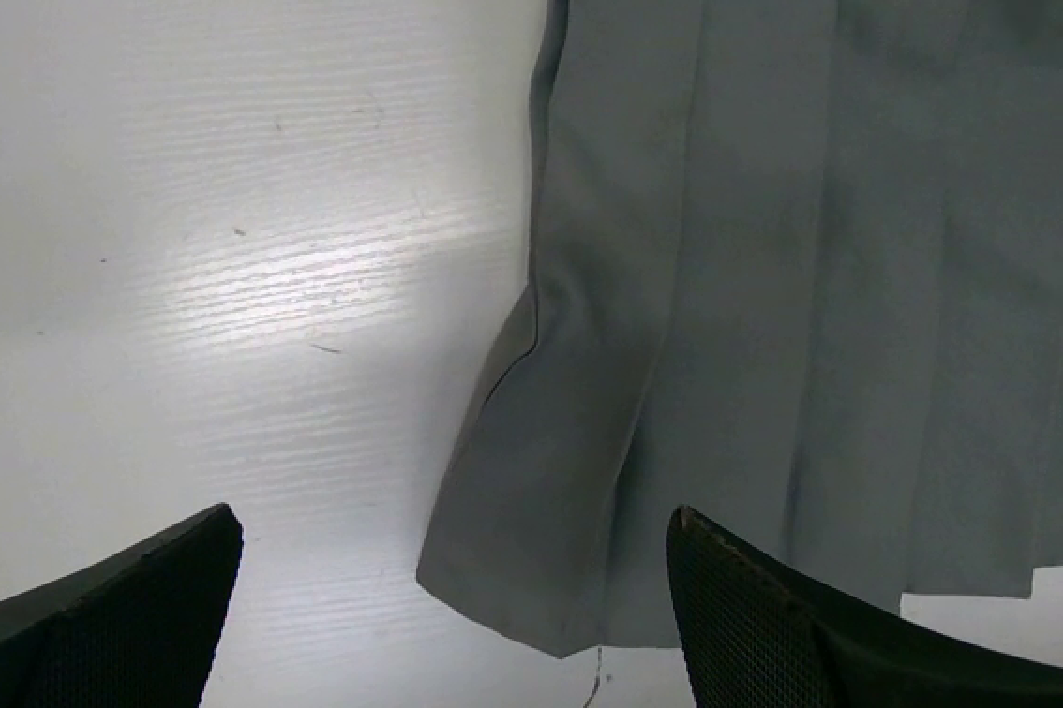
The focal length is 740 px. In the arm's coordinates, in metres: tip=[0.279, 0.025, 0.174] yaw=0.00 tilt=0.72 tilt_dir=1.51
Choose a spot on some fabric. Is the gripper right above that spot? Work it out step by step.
Fabric: pixel (792, 319)
Going straight down, the gripper lands at: (445, 411)
Gap right in the picture ≈ 0.142 m
Gap up in the picture ≈ 0.039 m
Picture right, in the arm's axes = (cos(yaw), sin(yaw)) = (cos(0.00), sin(0.00)) = (1.000, 0.000)
Picture up, in the arm's axes = (-sin(yaw), cos(yaw)) = (0.000, 1.000)
Move = gap right · picture right + gap up · picture up = 0.142 · (1.000, 0.000) + 0.039 · (0.000, 1.000) = (0.142, 0.039) m
Target = tip + move = (0.279, 0.025) + (0.142, 0.039) = (0.421, 0.064) m
Length of the move = √(0.142² + 0.039²) = 0.147 m
Lined up (within 0.02 m)? 0.147 ≥ 0.02, so no
